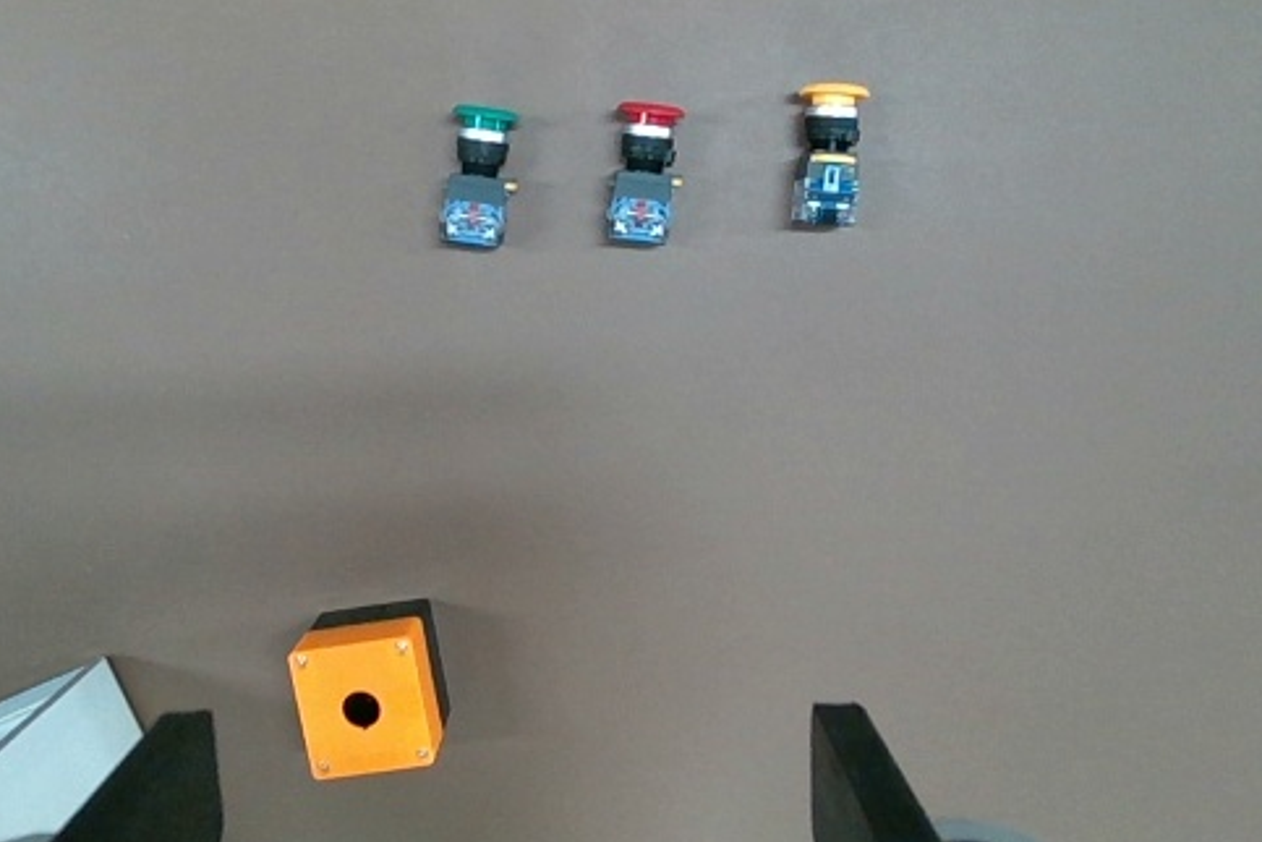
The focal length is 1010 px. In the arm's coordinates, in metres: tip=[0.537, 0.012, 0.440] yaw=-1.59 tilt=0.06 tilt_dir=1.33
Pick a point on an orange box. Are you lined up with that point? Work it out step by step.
Orange box: pixel (369, 681)
Going straight down, the gripper lands at: (598, 379)
Error right in the picture ≈ -0.130 m
Error up in the picture ≈ -0.164 m
Picture right, in the arm's axes = (cos(yaw), sin(yaw)) = (cos(-1.59), sin(-1.59)) = (-0.019, -1.000)
Picture up, in the arm's axes = (-sin(yaw), cos(yaw)) = (1.000, -0.019)
Move = error right * picture right + error up * picture up = -0.130 * (-0.019, -1.000) + (-0.164) * (1.000, -0.019) = (-0.162, 0.133) m
New position = tip + move = (0.537, 0.012) + (-0.162, 0.133) = (0.375, 0.145) m
Length of the move = sqrt((-0.162)^2 + 0.133^2) = 0.210 m
Lined up (within 0.02 m)? 0.210 >= 0.02, so no
